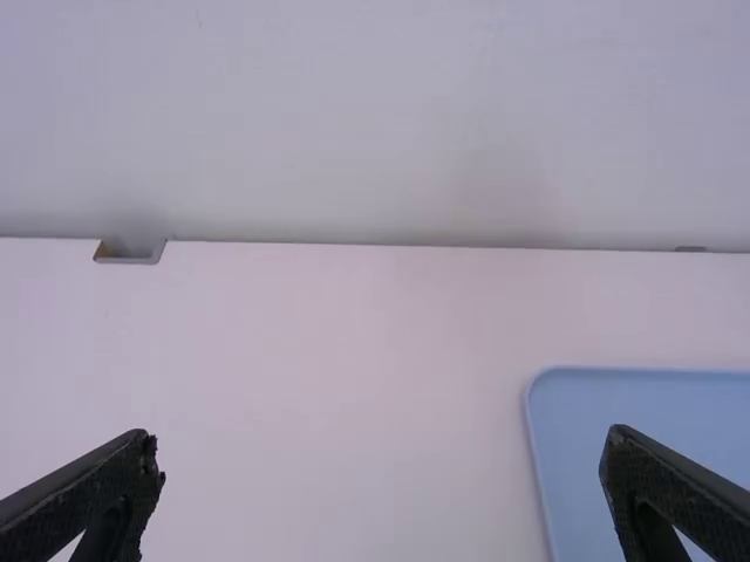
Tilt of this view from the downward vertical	39°
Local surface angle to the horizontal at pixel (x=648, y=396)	0°
